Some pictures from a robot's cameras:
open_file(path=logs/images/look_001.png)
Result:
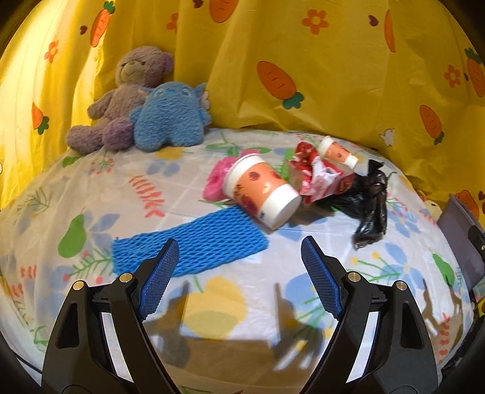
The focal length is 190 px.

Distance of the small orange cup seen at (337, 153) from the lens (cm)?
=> ~31.7 centimeters
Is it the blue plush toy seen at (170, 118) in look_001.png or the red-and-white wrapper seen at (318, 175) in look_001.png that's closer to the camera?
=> The red-and-white wrapper
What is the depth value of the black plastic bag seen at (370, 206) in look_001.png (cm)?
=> ~21.5 centimeters
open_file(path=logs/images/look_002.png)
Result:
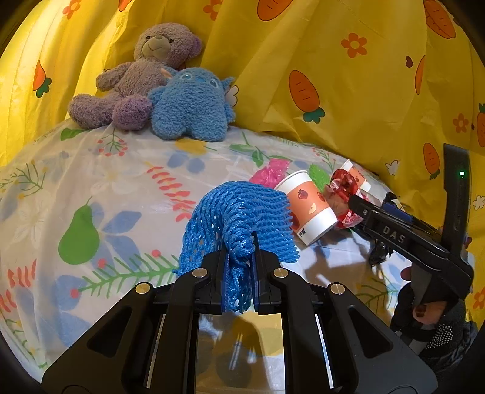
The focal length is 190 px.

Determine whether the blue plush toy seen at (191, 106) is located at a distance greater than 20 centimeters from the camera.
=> Yes
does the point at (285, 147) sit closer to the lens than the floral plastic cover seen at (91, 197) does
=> No
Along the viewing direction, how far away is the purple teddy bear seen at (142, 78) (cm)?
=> ~35.8 centimeters
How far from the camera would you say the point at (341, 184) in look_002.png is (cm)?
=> ~21.4 centimeters
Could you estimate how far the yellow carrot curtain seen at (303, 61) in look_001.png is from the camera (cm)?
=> ~37.9 centimeters
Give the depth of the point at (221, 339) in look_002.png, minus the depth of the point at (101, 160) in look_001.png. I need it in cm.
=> -20.4 centimeters
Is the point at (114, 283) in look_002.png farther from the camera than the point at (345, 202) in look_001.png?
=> No
